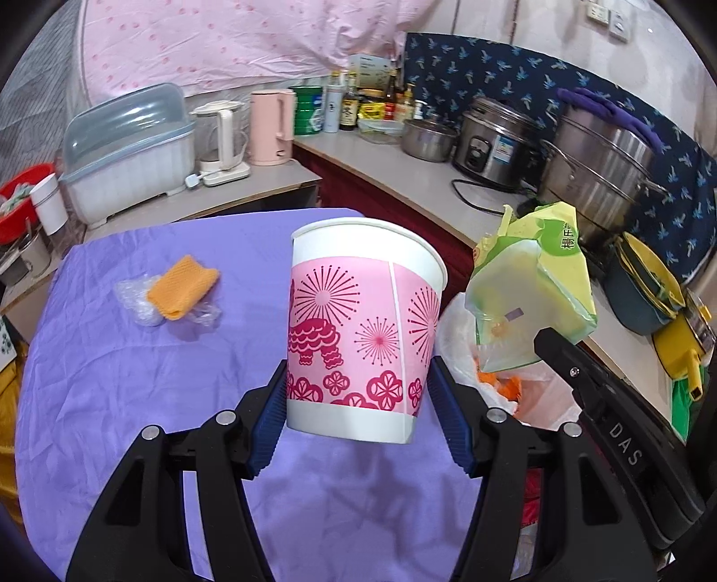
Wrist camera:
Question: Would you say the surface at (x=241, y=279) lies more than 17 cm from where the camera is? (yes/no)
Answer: yes

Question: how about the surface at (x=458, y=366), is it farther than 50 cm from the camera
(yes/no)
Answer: no

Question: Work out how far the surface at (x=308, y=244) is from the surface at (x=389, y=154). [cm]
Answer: approximately 79.8 cm

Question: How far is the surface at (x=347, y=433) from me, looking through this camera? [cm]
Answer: approximately 8.0 cm

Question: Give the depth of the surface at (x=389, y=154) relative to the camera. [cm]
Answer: approximately 78.8 cm

